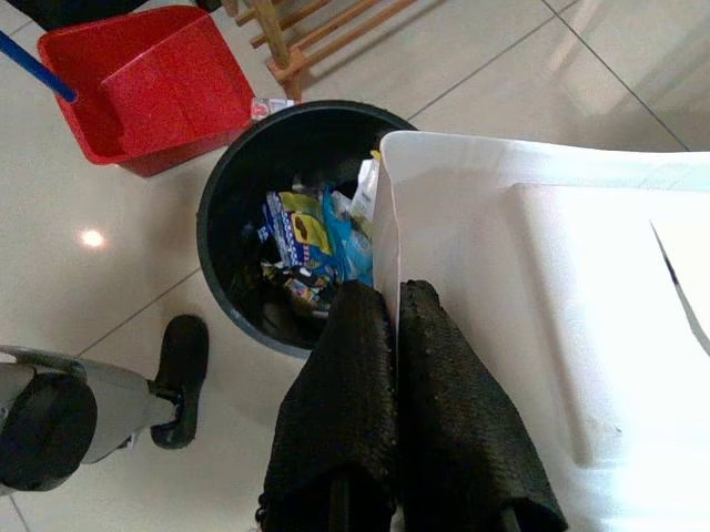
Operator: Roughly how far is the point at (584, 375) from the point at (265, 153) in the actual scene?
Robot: 43.3cm
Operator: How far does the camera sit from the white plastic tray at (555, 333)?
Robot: 10.1cm
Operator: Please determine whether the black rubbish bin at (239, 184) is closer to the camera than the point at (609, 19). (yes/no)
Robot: Yes
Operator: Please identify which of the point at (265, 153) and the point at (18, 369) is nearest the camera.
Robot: The point at (18, 369)
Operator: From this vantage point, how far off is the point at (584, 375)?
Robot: 9.5cm
